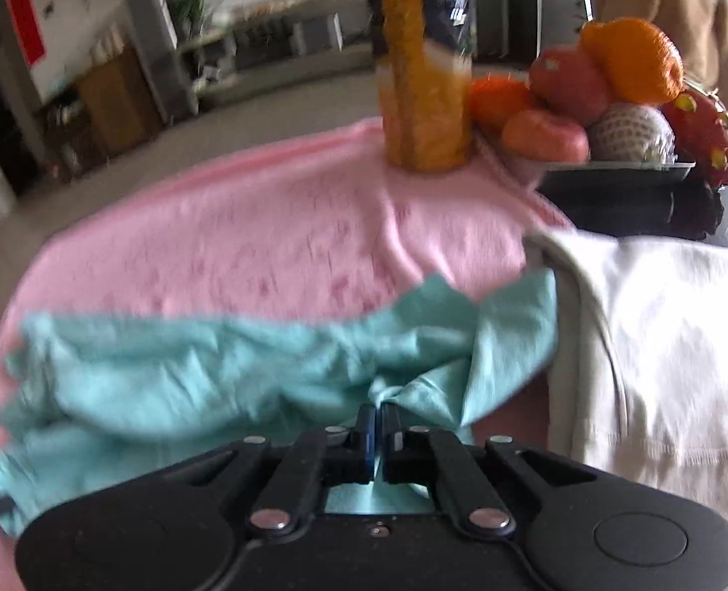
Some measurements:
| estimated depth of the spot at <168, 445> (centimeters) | 17.8 |
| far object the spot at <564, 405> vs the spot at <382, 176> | spot at <382, 176> |
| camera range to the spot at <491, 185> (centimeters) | 33.0 |
